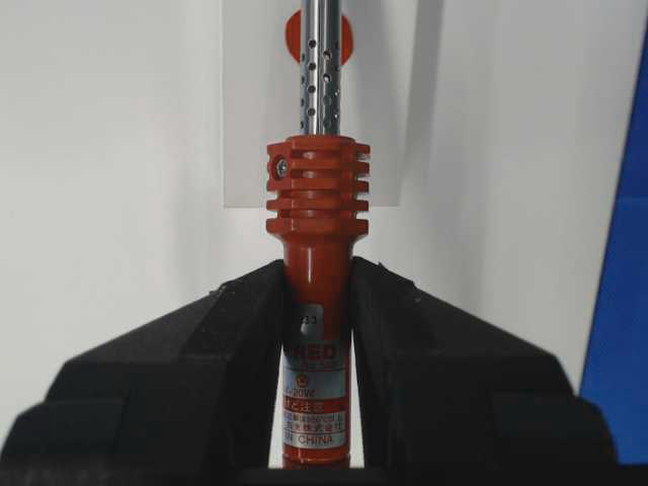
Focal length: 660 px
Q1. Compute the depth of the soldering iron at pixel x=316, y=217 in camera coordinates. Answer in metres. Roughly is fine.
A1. 0.15 m

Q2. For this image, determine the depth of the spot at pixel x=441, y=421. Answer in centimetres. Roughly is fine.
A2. 7 cm

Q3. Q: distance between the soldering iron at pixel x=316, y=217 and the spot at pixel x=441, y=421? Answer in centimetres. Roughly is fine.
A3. 8 cm

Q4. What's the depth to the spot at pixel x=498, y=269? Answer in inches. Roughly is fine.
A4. 10 in

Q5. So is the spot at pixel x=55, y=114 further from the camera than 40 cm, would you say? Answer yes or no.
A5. no

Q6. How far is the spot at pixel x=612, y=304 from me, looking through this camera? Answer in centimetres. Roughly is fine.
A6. 26 cm

